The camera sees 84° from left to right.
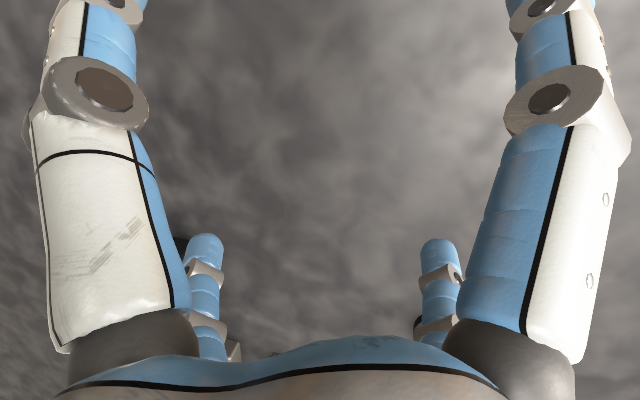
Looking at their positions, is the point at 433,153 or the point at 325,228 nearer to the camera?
the point at 433,153

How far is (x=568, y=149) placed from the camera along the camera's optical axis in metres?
0.05

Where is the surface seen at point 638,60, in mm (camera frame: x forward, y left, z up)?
(230, -204, 90)

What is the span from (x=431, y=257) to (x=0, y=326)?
80.6cm

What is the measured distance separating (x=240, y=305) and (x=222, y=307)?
2.8 cm

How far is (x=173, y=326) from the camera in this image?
4.8 centimetres

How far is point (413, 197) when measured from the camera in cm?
31.6

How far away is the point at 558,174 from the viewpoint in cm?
5.0

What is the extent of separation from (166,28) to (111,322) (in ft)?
1.03

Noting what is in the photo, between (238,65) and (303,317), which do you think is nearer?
(238,65)

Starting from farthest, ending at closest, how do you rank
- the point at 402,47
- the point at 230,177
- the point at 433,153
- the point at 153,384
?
the point at 230,177 > the point at 433,153 > the point at 402,47 > the point at 153,384

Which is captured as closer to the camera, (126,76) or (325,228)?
(126,76)

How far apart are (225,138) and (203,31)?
9.1 cm

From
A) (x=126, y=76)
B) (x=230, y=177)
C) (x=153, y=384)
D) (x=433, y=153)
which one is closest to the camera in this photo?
(x=153, y=384)

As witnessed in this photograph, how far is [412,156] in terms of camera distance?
0.977 feet

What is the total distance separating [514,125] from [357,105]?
237mm

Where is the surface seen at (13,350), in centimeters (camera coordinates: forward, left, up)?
(66.9, 57.2, -28.1)

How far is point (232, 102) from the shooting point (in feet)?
1.03

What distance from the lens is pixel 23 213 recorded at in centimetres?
46.3

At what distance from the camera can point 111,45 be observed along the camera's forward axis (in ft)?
0.22

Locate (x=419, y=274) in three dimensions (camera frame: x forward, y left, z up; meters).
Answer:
(0.354, -0.098, -0.074)

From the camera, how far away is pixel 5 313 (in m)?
0.61

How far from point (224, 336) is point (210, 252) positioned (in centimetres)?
4.0
